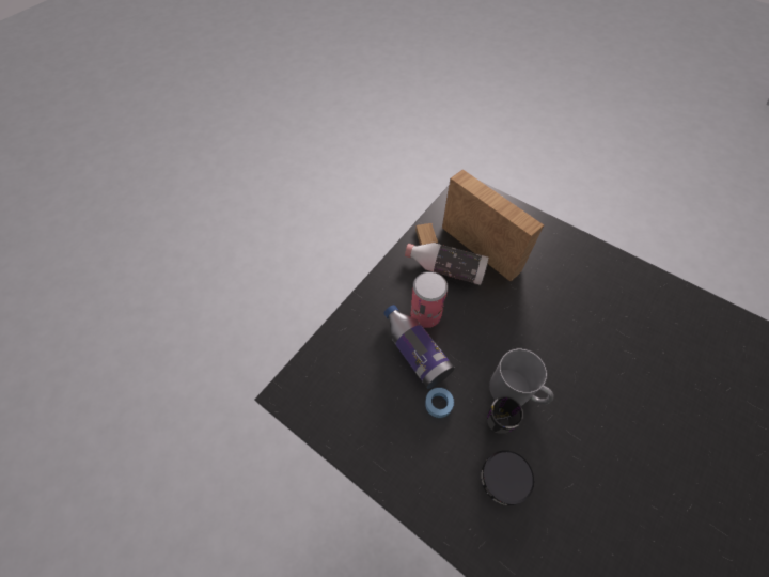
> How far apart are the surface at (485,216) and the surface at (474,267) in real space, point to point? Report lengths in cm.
11.0cm
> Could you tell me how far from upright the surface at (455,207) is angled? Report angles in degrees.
0°
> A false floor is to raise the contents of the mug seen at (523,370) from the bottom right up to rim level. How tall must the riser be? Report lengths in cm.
9.7cm
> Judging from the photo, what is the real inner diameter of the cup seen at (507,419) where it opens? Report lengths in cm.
5.1cm
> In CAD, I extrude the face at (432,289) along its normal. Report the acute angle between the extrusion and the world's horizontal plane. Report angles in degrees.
90°
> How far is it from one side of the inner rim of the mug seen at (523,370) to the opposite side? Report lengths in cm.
7.9cm
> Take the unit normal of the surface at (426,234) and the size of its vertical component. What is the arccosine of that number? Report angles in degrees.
0°
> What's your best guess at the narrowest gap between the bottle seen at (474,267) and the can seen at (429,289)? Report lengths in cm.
6.6cm
